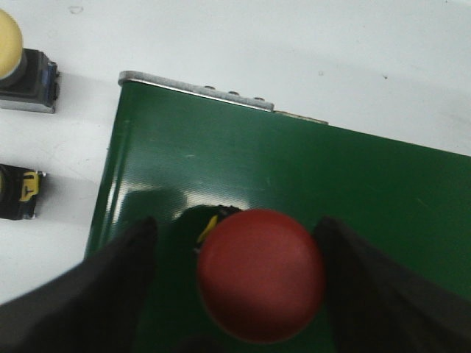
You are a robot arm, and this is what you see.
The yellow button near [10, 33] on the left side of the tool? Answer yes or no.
yes
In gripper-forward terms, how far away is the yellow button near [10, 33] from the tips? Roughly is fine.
approx. 0.09m
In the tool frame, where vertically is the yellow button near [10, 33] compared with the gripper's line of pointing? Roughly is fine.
0.07m up
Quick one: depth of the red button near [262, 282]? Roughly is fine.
approx. 0.11m
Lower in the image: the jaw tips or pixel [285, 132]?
the jaw tips
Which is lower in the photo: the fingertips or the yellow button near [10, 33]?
the fingertips
